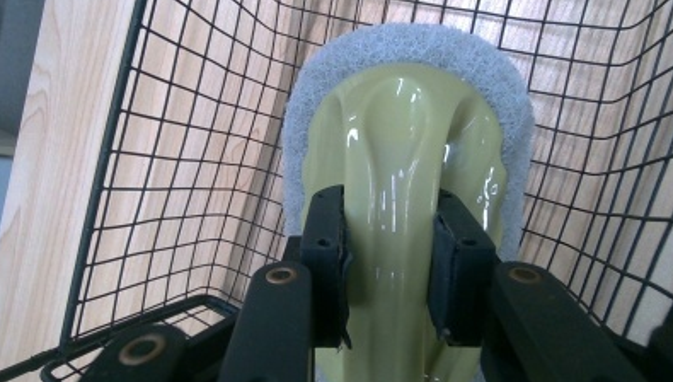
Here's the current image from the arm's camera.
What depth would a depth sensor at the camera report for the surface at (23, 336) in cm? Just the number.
25.8
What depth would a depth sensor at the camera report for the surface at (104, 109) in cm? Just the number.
22.9
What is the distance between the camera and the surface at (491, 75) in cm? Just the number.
9.7
